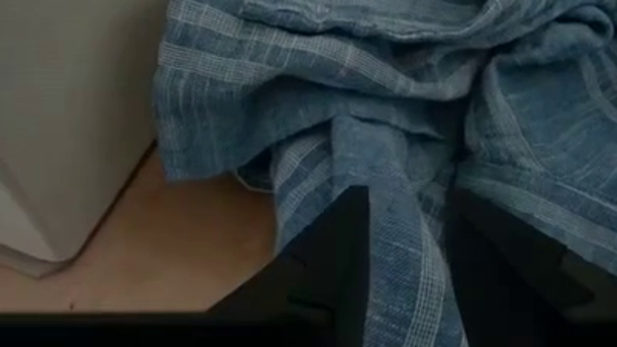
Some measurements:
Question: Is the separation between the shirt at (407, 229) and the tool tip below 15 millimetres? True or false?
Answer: False

